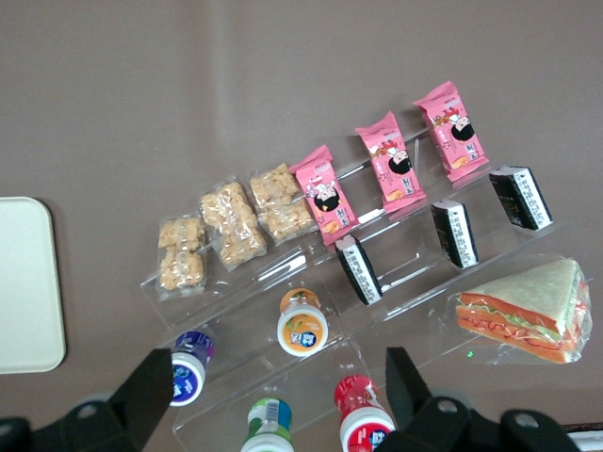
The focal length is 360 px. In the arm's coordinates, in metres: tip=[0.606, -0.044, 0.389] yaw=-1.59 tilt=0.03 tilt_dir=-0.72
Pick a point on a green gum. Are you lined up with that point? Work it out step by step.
Green gum: pixel (267, 421)
Where the gripper would land: (295, 238)
Gap right in the image ≈ -0.031 m
Gap up in the image ≈ -0.173 m
Image right, in the arm's axes = (cos(yaw), sin(yaw)) = (cos(-1.59), sin(-1.59)) = (-0.019, -1.000)
Image up, in the arm's axes = (-sin(yaw), cos(yaw)) = (1.000, -0.019)
Move = gap right * image right + gap up * image up = -0.031 * (-0.019, -1.000) + (-0.173) * (1.000, -0.019) = (-0.172, 0.034) m
New position = tip + move = (0.606, -0.044) + (-0.172, 0.034) = (0.434, -0.010) m
Length of the move = sqrt((-0.172)^2 + 0.034^2) = 0.175 m
Lined up (within 0.02 m)? 0.175 >= 0.02, so no
